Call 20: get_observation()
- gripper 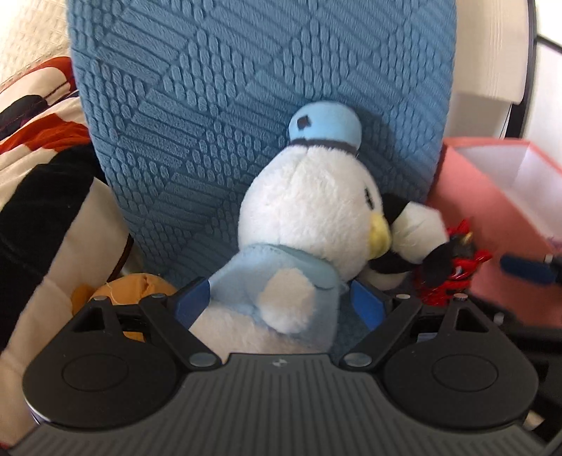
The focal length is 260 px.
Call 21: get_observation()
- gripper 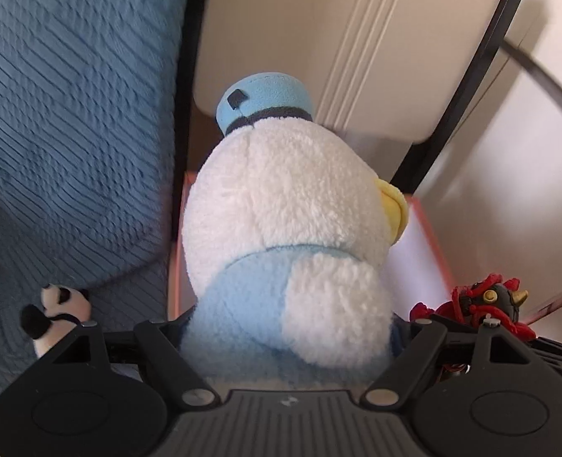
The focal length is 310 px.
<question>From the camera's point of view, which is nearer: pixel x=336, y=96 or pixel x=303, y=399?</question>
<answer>pixel x=303, y=399</answer>
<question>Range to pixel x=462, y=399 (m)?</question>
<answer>0.053 metres</answer>
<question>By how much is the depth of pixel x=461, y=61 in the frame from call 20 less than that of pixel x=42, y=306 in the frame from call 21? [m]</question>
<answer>0.059 metres</answer>
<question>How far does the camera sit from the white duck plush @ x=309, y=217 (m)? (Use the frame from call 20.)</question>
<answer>0.179 metres</answer>
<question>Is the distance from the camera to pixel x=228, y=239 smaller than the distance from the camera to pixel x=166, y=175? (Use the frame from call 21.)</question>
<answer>yes</answer>
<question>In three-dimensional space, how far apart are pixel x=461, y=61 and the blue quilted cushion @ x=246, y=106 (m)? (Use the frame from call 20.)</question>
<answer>0.304 metres</answer>
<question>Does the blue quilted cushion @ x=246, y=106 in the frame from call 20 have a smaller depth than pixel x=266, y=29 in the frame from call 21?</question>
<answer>yes</answer>
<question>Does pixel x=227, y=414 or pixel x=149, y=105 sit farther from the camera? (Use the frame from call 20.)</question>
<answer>pixel x=149, y=105</answer>
